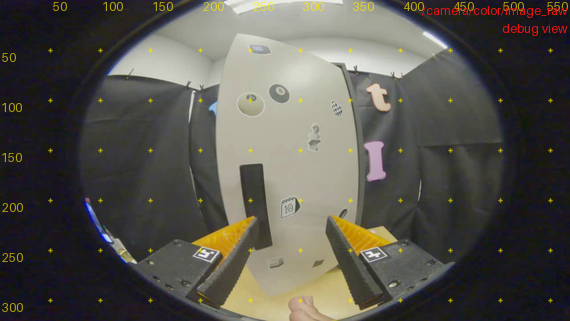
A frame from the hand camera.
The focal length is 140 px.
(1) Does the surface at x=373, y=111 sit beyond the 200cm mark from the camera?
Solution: No
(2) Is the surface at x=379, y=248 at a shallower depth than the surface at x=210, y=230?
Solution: Yes
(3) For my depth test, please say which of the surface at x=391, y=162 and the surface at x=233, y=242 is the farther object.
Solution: The surface at x=391, y=162
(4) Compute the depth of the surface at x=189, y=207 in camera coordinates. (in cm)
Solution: 80.2cm
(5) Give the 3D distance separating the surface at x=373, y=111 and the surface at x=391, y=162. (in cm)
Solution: 42.1cm
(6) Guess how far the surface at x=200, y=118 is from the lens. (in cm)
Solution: 90.0cm
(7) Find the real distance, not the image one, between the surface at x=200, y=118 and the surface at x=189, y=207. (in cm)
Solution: 76.7cm
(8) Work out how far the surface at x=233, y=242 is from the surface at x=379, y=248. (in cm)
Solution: 11.1cm
